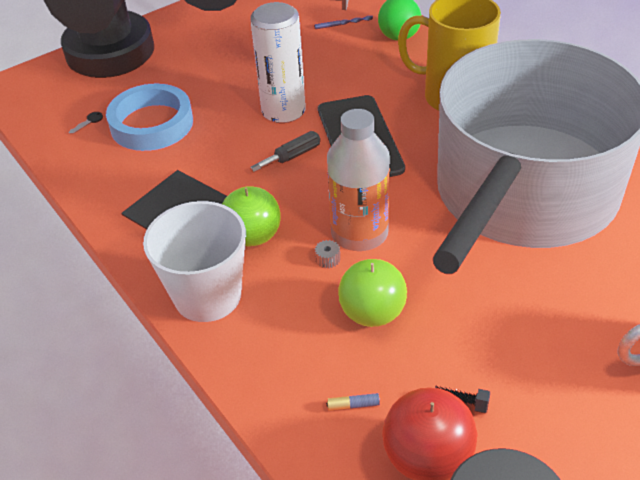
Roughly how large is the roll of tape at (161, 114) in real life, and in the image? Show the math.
True size ~ 9.7 cm
Opposite edges: (109, 127), (190, 107)
Size in pixels = sqrt((190 - 109)**2 + (127 - 107)**2) = 83 px
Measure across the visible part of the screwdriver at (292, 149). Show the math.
True size ~ 9.0 cm
Opposite edges: (250, 170), (319, 136)
Size in pixels = sqrt((319 - 250)**2 + (170 - 136)**2) = 77 px
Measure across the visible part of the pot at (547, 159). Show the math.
True size ~ 18.6 cm
Opposite edges: (438, 154), (633, 163)
Size in pixels = sqrt((633 - 438)**2 + (163 - 154)**2) = 195 px
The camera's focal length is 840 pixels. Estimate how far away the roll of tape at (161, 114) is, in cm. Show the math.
Depth = focal length * true size / size in pixels = 840 * 9.7 / 83 = 98.2 cm
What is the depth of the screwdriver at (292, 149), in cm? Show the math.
Depth = focal length * true size / size in pixels = 840 * 9.0 / 77 = 98.2 cm
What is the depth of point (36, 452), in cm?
148.0
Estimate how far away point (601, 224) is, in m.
0.841
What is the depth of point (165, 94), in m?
1.020
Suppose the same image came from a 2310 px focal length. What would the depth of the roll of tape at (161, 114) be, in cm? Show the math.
Depth = focal length * true size / size in pixels = 2310 * 9.7 / 83 = 270.0 cm
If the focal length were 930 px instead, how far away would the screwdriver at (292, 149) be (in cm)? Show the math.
Depth = focal length * true size / size in pixels = 930 * 9.0 / 77 = 108.7 cm
